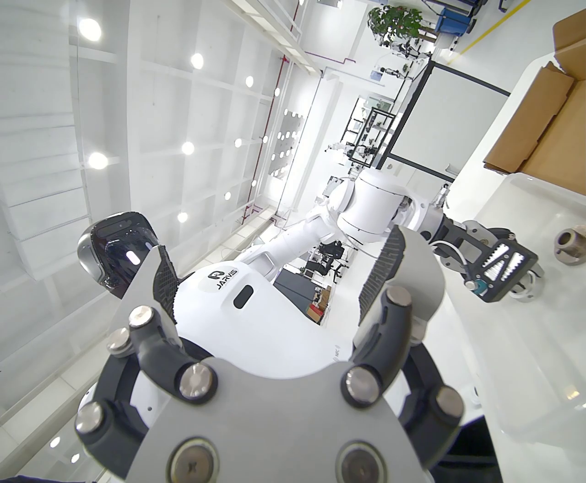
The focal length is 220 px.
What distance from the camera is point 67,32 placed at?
8.106ft

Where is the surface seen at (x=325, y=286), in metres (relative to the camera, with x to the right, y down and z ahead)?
(0.996, 1.197, 5.018)

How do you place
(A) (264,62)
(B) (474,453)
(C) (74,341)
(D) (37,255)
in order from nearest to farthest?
(B) (474,453) → (D) (37,255) → (C) (74,341) → (A) (264,62)

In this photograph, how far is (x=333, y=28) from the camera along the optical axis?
5.336 meters

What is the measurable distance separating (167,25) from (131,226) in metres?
4.600

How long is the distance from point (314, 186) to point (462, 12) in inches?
184.13

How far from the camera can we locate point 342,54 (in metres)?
5.518

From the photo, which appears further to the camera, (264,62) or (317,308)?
(264,62)

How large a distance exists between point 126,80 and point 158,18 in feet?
3.632

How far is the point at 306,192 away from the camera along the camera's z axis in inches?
271.74

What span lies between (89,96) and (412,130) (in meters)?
4.274

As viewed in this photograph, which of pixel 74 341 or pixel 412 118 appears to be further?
pixel 74 341

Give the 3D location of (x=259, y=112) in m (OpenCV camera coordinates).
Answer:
(-0.638, -3.490, 6.272)

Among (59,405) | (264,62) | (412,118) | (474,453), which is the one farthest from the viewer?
(264,62)

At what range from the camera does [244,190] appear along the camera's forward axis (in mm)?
7219

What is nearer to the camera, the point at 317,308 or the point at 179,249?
the point at 317,308

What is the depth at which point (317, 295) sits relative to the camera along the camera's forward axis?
4.706m

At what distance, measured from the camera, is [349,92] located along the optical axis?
5809mm

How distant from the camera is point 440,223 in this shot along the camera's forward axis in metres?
0.293

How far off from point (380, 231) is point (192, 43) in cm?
519.8

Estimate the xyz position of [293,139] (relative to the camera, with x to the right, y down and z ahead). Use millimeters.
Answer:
(345, -2861, 6665)

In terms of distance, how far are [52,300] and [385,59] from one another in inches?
346.81

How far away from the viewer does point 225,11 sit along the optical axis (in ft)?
13.327
